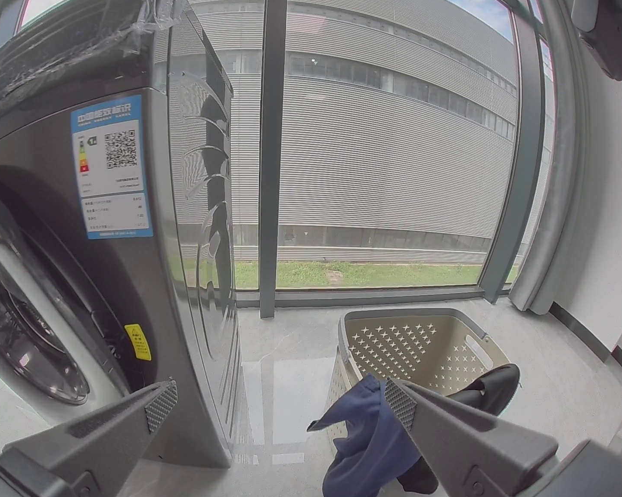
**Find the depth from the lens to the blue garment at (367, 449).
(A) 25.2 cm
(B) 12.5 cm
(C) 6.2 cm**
A

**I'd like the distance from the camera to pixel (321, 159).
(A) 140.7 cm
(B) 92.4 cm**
B

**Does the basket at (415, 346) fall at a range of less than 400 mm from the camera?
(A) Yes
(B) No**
B

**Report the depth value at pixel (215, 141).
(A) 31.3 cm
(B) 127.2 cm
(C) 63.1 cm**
A

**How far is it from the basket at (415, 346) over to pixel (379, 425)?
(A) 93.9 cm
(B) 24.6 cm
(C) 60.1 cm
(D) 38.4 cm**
D

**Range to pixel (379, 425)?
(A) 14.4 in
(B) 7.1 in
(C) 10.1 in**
C

